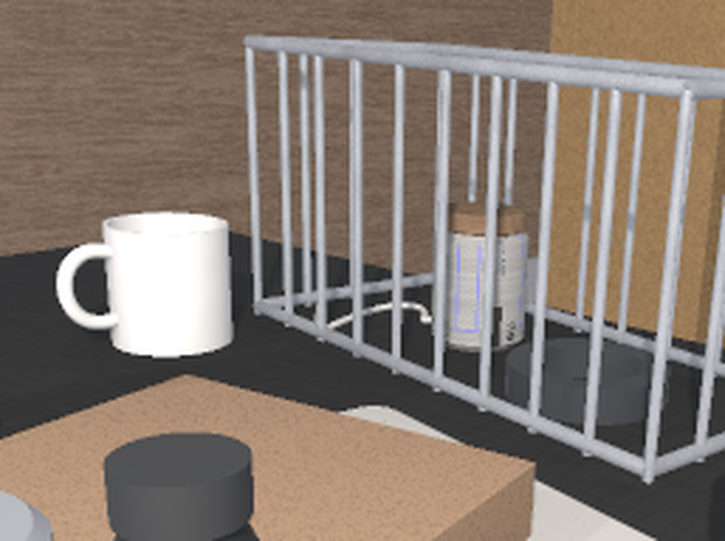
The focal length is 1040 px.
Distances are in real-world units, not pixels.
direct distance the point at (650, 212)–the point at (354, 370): 7.5 ft
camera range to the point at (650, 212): 9.4 ft
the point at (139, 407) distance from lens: 1.8 ft
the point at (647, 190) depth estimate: 9.4 ft
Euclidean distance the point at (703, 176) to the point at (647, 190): 0.6 ft
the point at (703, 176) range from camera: 9.0 ft
